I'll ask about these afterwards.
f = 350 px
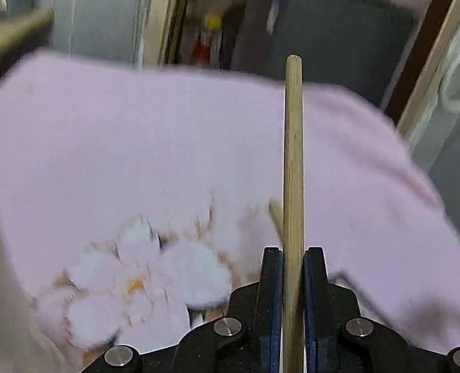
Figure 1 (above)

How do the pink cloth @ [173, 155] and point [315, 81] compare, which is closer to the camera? pink cloth @ [173, 155]
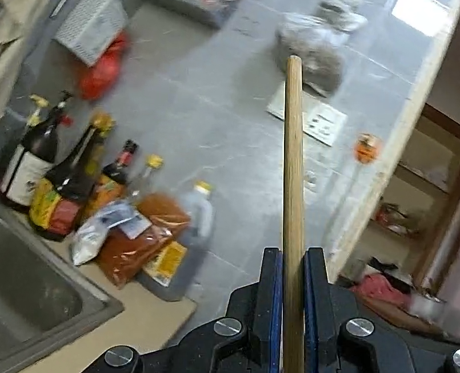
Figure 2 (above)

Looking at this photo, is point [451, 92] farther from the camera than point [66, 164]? Yes
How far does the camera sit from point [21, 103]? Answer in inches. 25.8
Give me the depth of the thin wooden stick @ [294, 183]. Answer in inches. 5.4
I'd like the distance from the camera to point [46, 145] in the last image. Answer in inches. 25.2
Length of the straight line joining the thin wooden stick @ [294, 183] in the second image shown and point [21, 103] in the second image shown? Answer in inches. 28.9
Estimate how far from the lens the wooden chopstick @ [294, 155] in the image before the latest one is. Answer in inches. 5.7
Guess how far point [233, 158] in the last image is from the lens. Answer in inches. 31.2
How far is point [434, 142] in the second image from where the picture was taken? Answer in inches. 80.0
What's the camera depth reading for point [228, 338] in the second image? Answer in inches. 3.1
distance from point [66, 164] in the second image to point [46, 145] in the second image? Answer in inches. 2.9
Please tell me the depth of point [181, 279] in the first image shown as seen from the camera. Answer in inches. 8.0
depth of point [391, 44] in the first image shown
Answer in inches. 42.9
